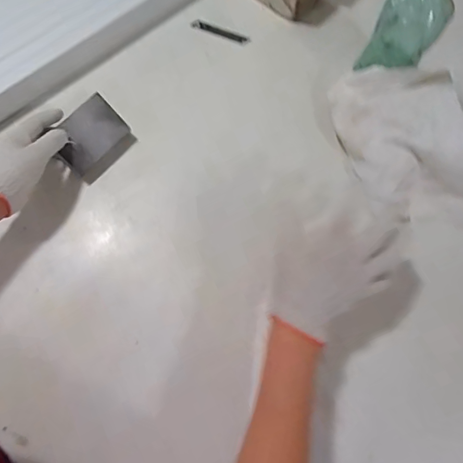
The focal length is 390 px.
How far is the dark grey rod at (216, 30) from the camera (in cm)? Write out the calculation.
Edge pixels: (192, 22), (249, 42)
True size ≈ 9.8 cm
Apparent size = √((249 - 192)² + (42 - 22)²) = 60 px
Distance from the camera = focal length × true size / apparent size = 390 × 9.8 / 60 = 63.7 cm
